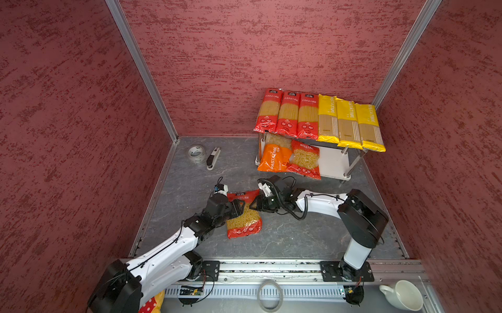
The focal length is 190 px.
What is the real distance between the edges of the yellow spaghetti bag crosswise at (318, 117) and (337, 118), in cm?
7.7
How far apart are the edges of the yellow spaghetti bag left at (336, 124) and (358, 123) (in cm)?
8.6
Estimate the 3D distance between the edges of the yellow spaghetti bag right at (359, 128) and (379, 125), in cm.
8.0
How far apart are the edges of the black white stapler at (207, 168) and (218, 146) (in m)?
0.142
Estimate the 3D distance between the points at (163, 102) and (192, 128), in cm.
22.7
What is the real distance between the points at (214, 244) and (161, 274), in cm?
30.0
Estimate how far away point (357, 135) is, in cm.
73.1
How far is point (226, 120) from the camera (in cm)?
116.3
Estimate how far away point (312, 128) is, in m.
0.743
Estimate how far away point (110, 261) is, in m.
0.731
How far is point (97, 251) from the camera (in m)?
0.669
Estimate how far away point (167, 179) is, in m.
1.037
